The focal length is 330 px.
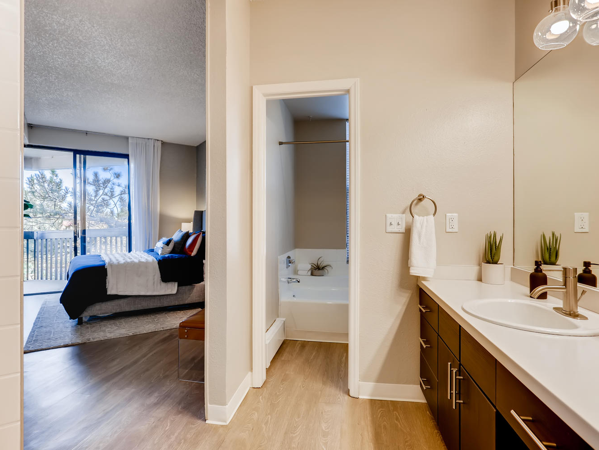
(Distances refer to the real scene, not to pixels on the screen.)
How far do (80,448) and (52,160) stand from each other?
537cm

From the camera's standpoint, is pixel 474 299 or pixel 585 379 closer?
pixel 585 379

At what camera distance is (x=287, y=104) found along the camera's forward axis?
369 cm

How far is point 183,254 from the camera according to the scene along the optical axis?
4.42m

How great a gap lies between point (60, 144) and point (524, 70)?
6.41m

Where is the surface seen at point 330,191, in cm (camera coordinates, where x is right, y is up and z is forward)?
(40, 45, 434)

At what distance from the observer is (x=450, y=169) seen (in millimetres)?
2091

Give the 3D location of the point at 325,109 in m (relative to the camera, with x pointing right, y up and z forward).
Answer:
(0.30, 1.37, 3.90)

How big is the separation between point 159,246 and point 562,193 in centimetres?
486

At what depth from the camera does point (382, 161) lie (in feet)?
7.02

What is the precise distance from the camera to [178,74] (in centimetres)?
355

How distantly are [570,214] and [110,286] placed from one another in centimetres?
405

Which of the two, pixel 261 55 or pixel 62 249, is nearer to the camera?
pixel 261 55

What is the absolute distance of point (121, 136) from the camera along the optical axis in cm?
600

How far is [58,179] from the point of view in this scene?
5427mm

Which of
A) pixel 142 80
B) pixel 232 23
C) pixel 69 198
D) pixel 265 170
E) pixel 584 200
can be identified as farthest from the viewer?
pixel 69 198

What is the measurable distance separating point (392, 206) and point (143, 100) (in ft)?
12.3

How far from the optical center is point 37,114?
4.72 meters

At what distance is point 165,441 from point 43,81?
13.2ft

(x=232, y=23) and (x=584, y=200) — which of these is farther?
(x=232, y=23)

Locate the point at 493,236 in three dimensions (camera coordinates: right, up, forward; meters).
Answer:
(1.19, -0.07, 2.05)

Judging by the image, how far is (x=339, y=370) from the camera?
2549 mm

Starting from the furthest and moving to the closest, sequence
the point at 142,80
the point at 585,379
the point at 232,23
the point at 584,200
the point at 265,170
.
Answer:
the point at 142,80 > the point at 265,170 > the point at 232,23 > the point at 584,200 > the point at 585,379
